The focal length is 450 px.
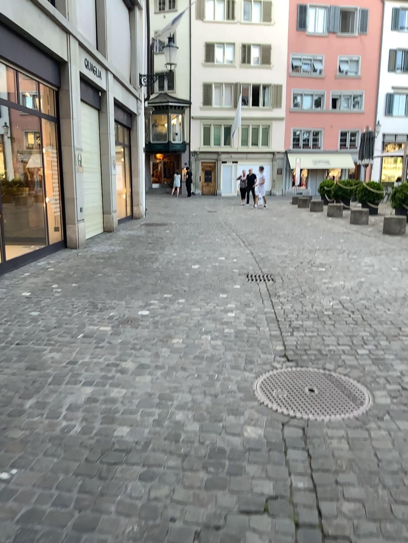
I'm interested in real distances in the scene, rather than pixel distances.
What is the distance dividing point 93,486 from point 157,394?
865mm

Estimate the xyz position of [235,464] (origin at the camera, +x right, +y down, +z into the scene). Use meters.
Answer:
(0.15, 0.91, 2.07)

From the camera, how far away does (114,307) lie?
445cm

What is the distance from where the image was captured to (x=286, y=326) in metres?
4.08

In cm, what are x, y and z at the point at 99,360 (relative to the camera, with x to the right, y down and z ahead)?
(-73, 67, 320)

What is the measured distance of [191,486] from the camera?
191 centimetres

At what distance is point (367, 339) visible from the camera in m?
3.72

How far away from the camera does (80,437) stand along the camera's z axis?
2246 millimetres

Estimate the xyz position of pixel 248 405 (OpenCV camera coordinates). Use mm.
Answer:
(265, 815, 2637)

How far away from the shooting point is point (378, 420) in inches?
97.5

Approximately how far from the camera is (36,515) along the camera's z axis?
1720 mm

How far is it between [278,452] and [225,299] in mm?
2779

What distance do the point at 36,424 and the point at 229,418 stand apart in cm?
102

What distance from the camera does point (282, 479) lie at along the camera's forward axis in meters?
1.97

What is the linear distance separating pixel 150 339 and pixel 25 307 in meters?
1.47

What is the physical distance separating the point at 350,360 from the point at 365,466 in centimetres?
130

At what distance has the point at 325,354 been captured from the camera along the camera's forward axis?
11.2ft

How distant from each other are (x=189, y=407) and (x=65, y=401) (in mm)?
711
